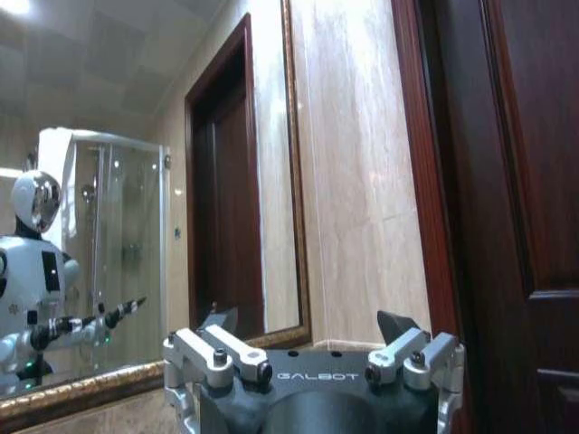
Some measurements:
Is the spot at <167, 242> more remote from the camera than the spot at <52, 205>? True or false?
True.
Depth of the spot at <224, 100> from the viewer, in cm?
Around 153 centimetres.
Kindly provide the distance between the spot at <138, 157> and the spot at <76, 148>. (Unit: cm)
Around 34 centimetres.
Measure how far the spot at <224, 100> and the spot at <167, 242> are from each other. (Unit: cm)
Around 77 centimetres.
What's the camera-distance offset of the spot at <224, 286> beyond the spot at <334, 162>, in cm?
Around 44 centimetres.
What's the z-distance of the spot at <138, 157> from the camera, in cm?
Around 191 centimetres.
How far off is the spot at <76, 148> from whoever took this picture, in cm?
Around 164 centimetres.
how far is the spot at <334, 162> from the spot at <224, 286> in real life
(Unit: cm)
Around 75 centimetres.
